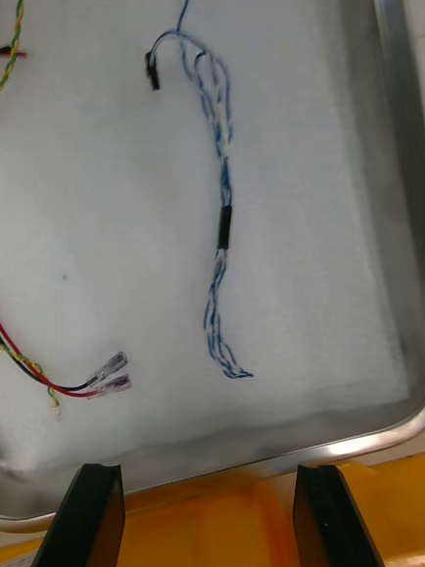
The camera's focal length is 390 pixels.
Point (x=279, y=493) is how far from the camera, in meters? 0.227 meters
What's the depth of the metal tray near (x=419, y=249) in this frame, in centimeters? 15.8 centimeters
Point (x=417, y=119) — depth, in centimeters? 14.5 centimeters
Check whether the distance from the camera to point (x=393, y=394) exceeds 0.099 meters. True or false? true
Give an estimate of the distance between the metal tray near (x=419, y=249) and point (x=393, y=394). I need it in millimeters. 78 millimeters
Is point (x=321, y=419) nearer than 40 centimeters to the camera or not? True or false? true
